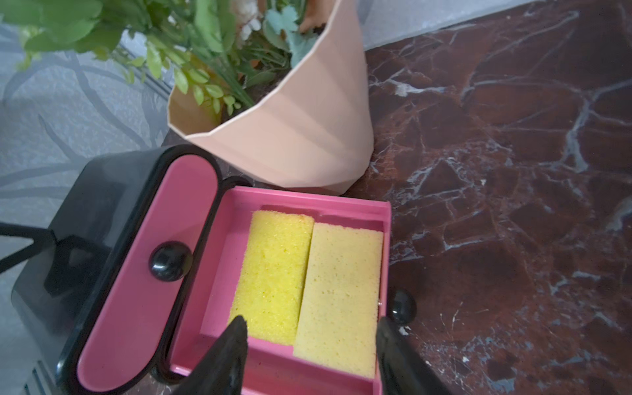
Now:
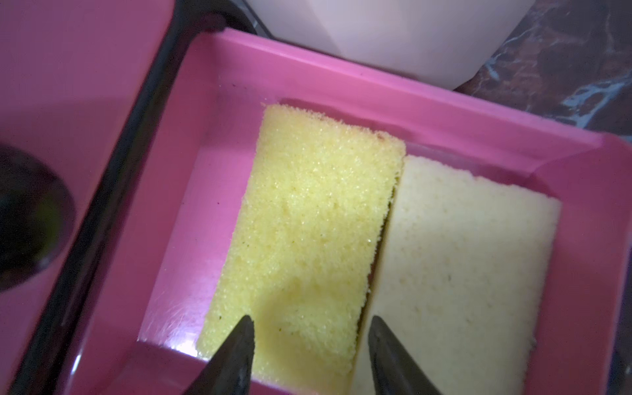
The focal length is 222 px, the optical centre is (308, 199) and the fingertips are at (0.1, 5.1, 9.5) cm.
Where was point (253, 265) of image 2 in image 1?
[250, 282]
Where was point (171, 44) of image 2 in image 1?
[216, 199]
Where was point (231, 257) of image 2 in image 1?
[241, 280]
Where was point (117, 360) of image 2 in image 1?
[190, 340]
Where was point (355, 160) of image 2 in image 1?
[291, 228]
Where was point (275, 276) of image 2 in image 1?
[260, 286]
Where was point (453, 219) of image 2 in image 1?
[335, 247]
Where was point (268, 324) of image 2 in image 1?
[257, 309]
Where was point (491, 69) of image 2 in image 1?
[374, 168]
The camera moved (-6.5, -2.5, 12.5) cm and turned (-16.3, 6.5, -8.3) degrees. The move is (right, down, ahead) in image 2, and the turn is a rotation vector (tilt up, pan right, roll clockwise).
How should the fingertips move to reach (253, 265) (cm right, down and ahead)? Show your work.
Match in image 1: (250, 282)
Lens distortion: small, but non-square pixels can throw off triangulation
Depth by eye ≈ 10.0 cm
Right of the camera ≈ -2.5 cm
Down from the camera ≈ 2.8 cm
Offset = (right, down, depth) - fingertips = (-2.5, 2.8, 10.0) - (0.1, 5.1, 9.5) = (-2.6, -2.3, 0.5) cm
Would the fingertips close on that exact spot? no
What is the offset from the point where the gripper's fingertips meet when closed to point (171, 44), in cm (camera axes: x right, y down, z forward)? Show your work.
Match in image 1: (216, 199)
Lens distortion: small, but non-square pixels can throw off triangulation
Depth by eye ≈ 7.6 cm
Right of the camera ≈ -4.7 cm
Down from the camera ≈ -5.0 cm
Offset = (right, down, depth) - fingertips = (-4.7, -5.0, 7.6) - (0.1, 5.1, 9.5) = (-4.8, -10.1, -1.9) cm
Would the fingertips close on that exact spot? no
